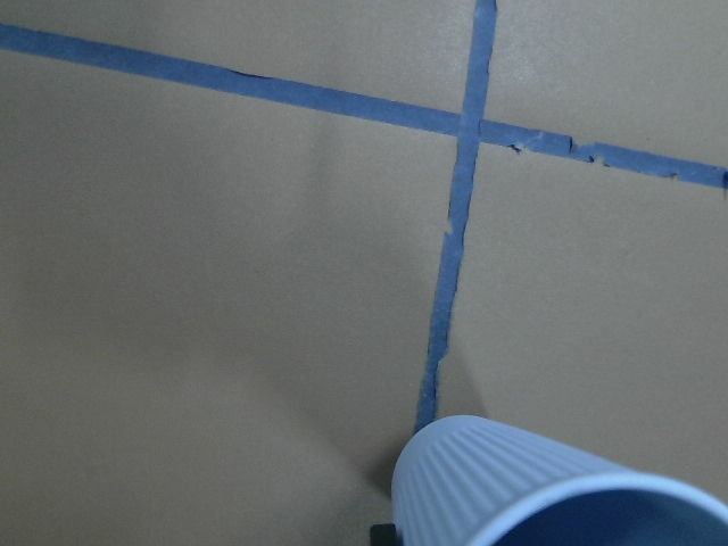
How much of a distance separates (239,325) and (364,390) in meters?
0.059

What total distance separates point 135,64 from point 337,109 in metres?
0.083

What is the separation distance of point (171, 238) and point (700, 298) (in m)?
0.238

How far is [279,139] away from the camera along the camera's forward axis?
22.1cm

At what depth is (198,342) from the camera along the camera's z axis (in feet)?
0.707

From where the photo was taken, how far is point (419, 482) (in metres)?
0.196

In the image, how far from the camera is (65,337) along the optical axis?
0.209 meters

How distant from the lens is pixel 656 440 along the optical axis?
0.796 ft

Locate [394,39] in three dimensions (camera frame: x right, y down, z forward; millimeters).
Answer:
(13, -102, 228)

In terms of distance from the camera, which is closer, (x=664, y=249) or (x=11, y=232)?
(x=11, y=232)

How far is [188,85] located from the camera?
21.6 centimetres

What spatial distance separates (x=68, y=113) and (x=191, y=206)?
60mm

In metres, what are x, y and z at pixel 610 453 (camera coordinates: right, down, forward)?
(0.111, 0.080, 0.239)

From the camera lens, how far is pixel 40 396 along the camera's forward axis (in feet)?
0.679

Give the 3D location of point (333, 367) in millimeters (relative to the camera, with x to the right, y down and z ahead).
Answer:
(-13, 39, 223)

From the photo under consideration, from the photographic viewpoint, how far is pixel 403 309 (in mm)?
227

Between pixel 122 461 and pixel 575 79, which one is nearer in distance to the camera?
pixel 122 461

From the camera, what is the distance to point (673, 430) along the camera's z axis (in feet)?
0.800

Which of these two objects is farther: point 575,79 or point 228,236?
point 575,79

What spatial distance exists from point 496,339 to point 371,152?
98 mm

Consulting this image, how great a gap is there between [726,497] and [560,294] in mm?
127
